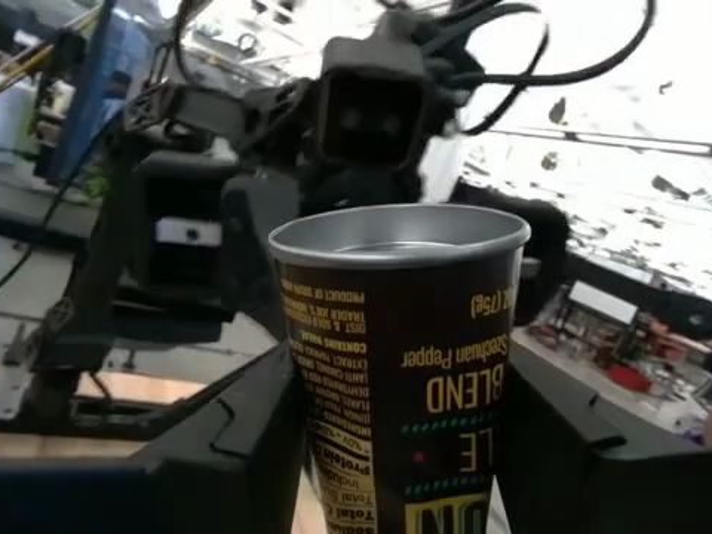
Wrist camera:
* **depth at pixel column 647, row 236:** 4.062 m
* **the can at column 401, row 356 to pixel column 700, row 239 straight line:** 4.604 m
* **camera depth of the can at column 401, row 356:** 0.075 m
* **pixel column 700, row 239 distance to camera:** 3.802 m
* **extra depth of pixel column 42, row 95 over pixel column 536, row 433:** 1.070 m
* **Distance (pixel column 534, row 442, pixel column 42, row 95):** 1.402 m
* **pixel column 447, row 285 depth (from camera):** 0.071 m
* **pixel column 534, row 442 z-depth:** 0.072 m
